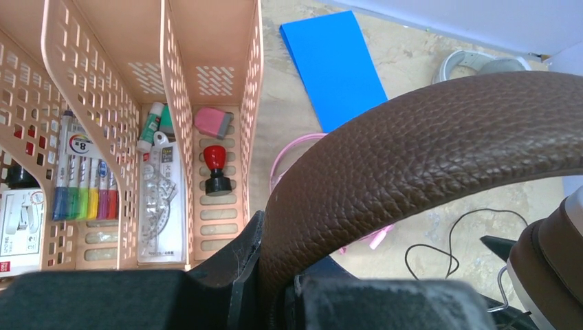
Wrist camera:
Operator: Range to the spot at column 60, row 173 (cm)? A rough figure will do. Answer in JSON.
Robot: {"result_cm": 36}
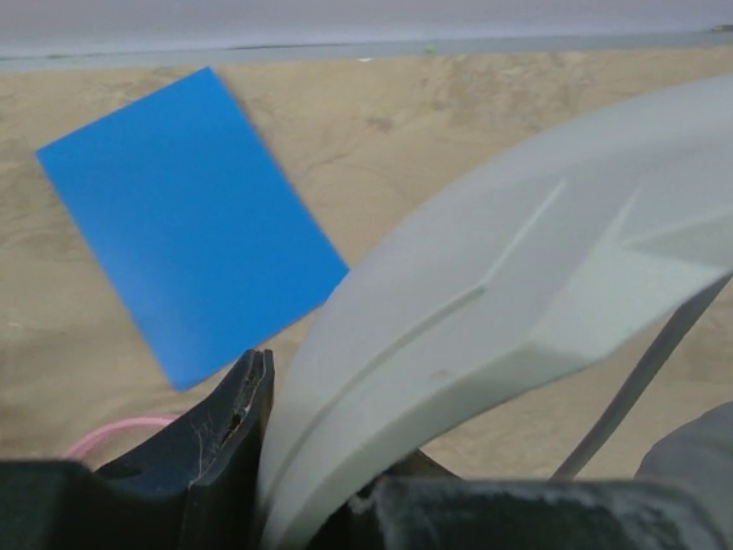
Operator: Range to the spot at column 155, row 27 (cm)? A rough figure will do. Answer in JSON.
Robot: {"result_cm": 47}
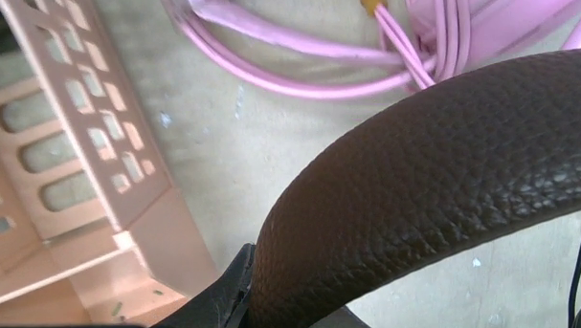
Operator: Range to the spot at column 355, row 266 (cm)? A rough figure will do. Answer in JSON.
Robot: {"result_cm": 6}
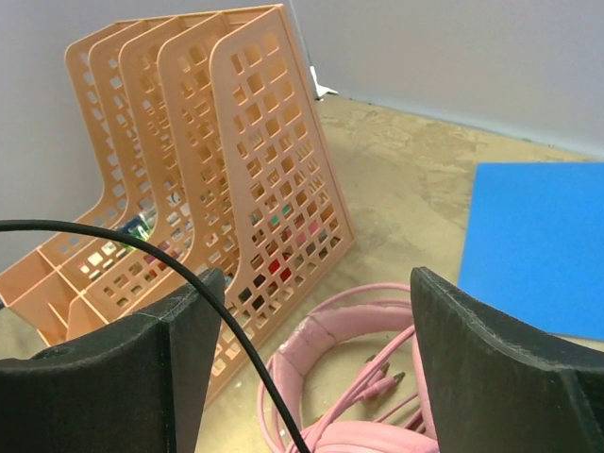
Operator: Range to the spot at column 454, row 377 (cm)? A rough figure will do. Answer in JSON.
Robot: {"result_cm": 10}
